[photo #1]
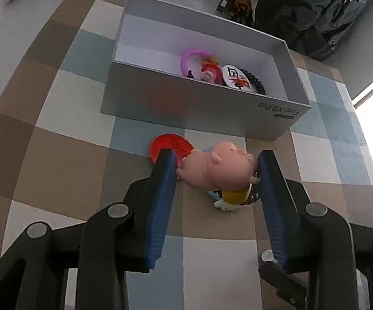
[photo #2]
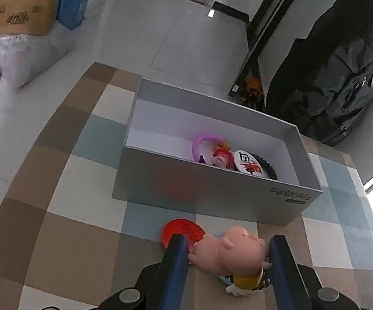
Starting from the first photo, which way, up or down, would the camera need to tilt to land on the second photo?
up
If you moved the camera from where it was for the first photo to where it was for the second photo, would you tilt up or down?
up
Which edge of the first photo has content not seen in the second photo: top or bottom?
bottom
